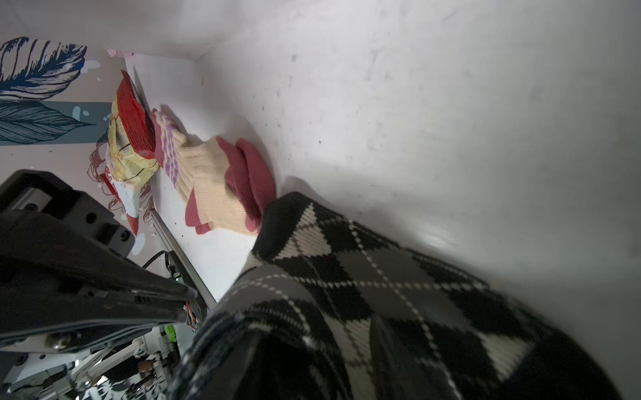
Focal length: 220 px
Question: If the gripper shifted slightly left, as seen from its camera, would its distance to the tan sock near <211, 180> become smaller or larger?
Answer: smaller

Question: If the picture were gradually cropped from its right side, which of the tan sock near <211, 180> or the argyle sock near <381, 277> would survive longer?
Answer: the tan sock

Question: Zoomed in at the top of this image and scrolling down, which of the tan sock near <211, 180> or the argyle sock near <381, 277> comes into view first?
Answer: the tan sock

